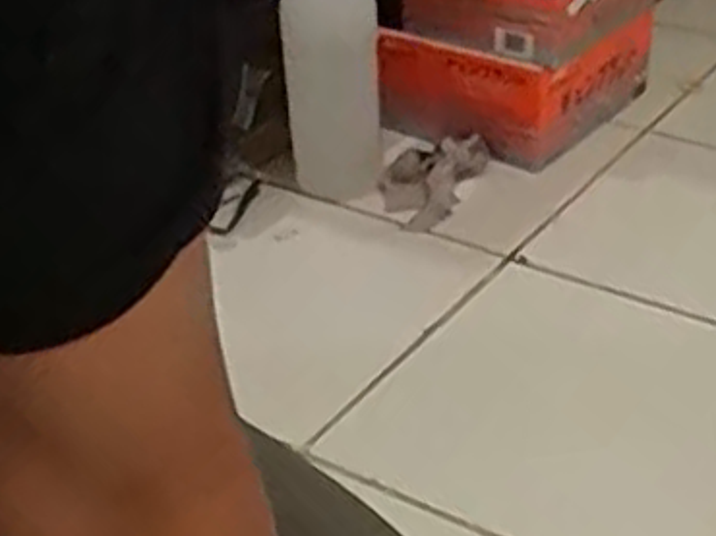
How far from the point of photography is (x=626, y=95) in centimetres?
127.4

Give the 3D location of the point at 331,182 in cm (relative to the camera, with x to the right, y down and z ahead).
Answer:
(-2.4, -8.1, 111.8)

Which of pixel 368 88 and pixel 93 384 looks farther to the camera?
pixel 368 88

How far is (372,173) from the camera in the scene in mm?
1120

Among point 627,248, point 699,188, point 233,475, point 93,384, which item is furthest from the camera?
point 699,188

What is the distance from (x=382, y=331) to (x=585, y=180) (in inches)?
10.79

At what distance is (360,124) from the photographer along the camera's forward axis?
1.120 m

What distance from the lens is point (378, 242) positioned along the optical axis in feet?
3.562

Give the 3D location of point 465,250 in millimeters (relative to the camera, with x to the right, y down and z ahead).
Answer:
(98, -16, 1048)

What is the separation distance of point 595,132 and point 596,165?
5.9 cm

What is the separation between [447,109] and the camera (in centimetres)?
117.9

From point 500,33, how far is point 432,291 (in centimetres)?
26.7

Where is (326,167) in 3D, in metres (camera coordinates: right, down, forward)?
(-0.030, -0.096, 1.122)

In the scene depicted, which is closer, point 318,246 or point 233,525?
point 233,525

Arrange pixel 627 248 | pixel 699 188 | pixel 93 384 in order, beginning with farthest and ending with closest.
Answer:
pixel 699 188 > pixel 627 248 > pixel 93 384

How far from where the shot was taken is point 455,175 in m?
1.129

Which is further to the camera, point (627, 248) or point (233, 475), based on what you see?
point (627, 248)

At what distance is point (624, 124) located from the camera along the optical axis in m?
1.238

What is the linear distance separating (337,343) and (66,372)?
30.81 inches

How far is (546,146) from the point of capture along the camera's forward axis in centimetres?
118.7

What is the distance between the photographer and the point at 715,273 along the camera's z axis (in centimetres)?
101.2

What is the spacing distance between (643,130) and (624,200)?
0.137 m

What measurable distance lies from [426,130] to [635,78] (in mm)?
254
